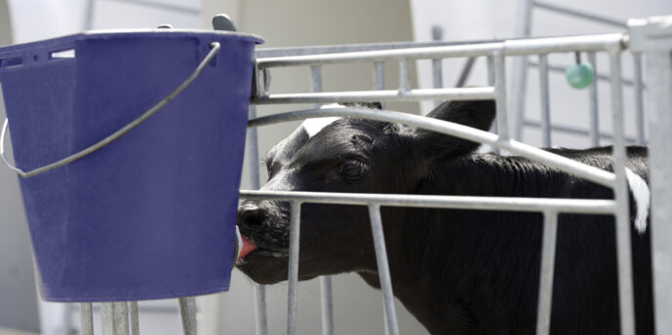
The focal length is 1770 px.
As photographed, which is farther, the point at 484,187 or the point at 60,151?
the point at 484,187

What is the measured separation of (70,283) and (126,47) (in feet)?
1.70

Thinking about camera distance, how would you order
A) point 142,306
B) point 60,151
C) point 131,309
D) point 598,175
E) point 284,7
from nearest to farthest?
point 598,175 < point 60,151 < point 131,309 < point 284,7 < point 142,306

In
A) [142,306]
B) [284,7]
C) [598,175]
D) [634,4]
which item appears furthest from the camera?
[634,4]

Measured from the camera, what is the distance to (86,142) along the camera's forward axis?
3.70m

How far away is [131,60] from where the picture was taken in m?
3.73

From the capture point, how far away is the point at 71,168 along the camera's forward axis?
372 cm

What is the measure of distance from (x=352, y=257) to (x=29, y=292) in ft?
23.3

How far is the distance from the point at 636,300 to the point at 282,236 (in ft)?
4.17

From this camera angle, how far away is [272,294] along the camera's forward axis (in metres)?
7.83

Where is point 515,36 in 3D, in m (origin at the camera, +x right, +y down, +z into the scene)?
(1.08, -0.79, 10.69)

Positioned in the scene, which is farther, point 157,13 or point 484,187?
point 157,13

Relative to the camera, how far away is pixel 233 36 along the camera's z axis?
13.0ft

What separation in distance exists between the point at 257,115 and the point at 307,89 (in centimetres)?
55

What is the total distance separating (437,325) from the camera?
233 inches

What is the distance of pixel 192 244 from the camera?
389 centimetres

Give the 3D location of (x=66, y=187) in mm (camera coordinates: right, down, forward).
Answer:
(-569, 42, 3749)

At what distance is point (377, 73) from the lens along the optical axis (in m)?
5.52

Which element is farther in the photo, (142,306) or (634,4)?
(634,4)

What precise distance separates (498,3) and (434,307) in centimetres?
623

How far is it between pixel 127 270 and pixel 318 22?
5006mm

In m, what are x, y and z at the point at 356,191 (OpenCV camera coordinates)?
(0.06, 0.07, 5.47)

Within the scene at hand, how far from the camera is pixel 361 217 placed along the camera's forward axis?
5477 millimetres
